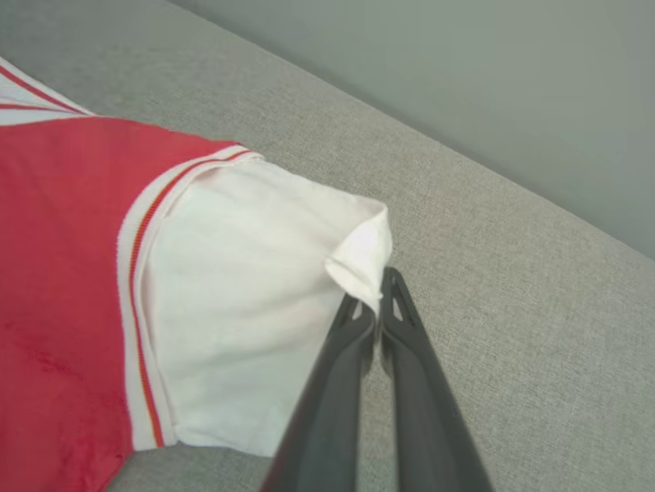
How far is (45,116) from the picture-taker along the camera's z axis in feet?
0.712

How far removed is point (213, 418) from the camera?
0.492ft

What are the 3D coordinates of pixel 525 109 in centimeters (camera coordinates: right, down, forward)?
(24.2, -16.8, 38.5)

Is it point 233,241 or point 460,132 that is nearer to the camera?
point 233,241

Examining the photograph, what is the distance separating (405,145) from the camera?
26.8cm

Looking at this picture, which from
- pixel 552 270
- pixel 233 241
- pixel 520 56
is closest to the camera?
pixel 233 241

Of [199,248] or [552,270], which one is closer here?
[199,248]

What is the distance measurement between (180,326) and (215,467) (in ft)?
0.257

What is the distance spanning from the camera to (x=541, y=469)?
182 millimetres

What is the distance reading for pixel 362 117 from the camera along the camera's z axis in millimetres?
275

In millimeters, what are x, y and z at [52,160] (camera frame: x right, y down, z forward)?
(-153, -48, 199)

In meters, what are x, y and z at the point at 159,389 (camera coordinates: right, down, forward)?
(-0.072, 0.062, 0.153)

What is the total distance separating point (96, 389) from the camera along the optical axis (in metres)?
0.164

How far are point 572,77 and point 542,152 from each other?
0.365ft

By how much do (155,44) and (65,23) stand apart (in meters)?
0.069

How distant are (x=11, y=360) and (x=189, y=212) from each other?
0.109 m

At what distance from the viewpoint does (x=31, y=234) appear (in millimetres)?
186

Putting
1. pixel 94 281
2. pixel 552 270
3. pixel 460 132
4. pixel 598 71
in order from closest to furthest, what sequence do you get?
pixel 94 281 < pixel 552 270 < pixel 598 71 < pixel 460 132

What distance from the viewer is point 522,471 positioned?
7.10 inches

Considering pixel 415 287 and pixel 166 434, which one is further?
pixel 415 287

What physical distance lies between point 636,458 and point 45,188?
39.2 cm

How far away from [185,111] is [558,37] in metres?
0.352

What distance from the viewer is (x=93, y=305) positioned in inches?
6.86
